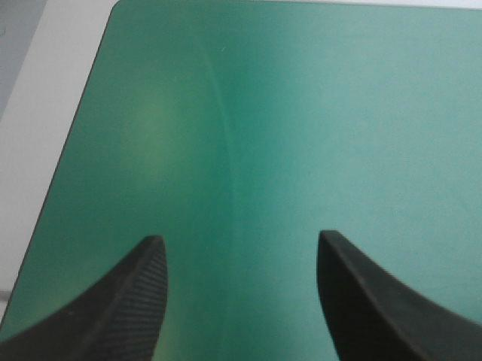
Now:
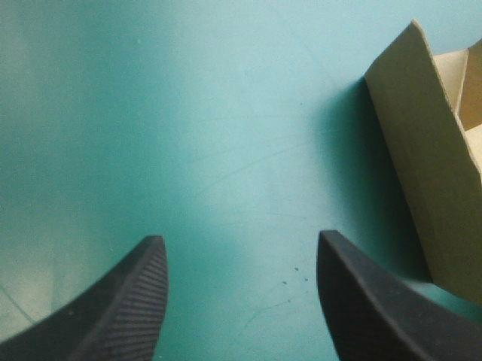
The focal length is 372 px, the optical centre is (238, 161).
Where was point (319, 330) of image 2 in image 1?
out of view
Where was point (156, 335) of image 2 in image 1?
on the gripper
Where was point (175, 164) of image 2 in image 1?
hidden
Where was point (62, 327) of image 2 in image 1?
on the gripper
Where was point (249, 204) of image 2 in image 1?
hidden
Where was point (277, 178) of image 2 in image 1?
hidden
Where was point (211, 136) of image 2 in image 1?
hidden
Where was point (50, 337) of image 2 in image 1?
on the gripper
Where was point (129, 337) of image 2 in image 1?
on the gripper
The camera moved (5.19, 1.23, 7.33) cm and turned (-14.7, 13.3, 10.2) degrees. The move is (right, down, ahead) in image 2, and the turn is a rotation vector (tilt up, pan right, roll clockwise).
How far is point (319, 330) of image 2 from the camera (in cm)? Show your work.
Match in image 1: out of view, so can't triangulate
Depth by eye: about 27.8 cm
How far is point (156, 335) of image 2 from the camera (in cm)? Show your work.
Match in image 1: it moves with the camera, so can't triangulate
Depth by eye: about 10.7 cm
